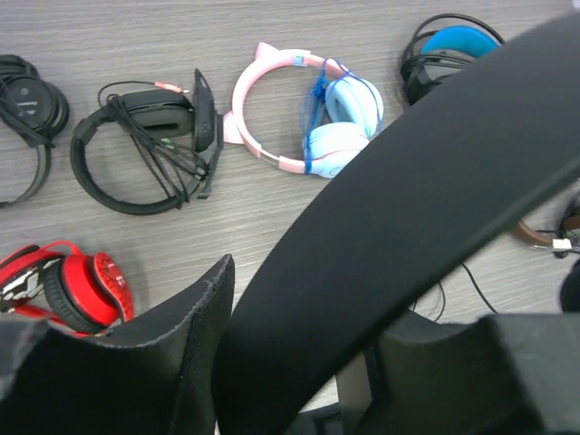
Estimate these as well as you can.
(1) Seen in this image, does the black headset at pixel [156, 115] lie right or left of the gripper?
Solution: left
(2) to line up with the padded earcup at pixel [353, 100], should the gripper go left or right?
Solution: right
